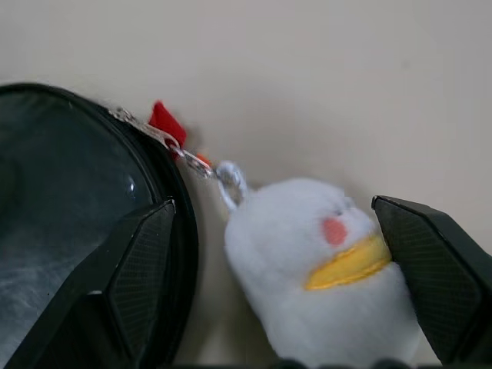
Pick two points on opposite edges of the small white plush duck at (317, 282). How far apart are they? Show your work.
Actual size ~ 4.3 cm
Opposite edges: (257, 313), (386, 247)
Size in the image = sqrt((386 - 257)**2 + (313 - 247)**2) = 145 px
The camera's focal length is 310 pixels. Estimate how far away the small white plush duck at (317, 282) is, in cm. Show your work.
Depth = focal length * actual size / size in the image = 310 * 4.3 / 145 = 9.2 cm
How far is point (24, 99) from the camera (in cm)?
13.5
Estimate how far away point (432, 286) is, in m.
0.072
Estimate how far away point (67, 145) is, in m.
0.122
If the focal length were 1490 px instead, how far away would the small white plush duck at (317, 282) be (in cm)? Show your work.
Depth = focal length * actual size / size in the image = 1490 * 4.3 / 145 = 44.2 cm
